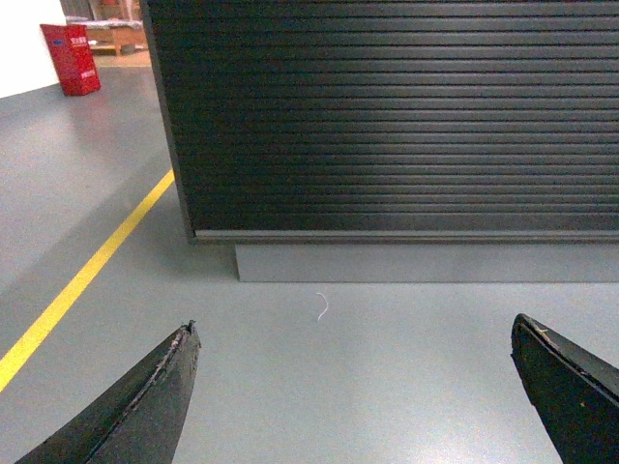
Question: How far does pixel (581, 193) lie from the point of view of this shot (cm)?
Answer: Looks like 82.9 centimetres.

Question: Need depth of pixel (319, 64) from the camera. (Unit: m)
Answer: 0.706 metres from the camera.

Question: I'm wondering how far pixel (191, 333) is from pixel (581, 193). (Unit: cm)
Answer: Roughly 95.1 centimetres in a straight line.

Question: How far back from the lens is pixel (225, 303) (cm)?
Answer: Close to 95.8 centimetres.

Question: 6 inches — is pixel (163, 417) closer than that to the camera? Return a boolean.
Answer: true

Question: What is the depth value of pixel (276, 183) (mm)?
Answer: It's roughly 825 millimetres from the lens.

